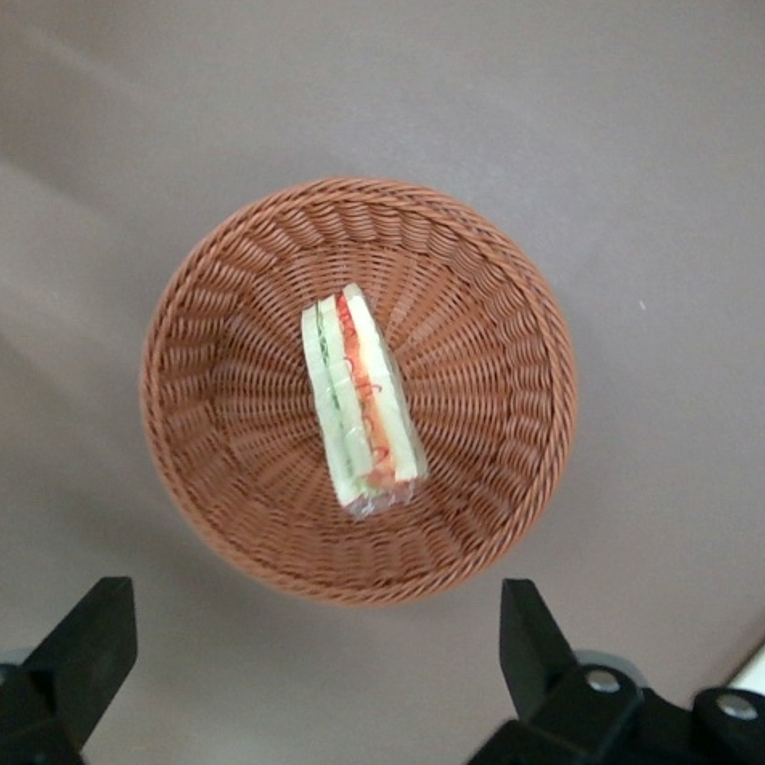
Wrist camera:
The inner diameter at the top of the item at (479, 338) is 274 millimeters.
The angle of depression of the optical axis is 79°.
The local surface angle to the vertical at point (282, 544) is 32°.
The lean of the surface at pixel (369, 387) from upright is 49°.
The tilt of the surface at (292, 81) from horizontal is 0°.
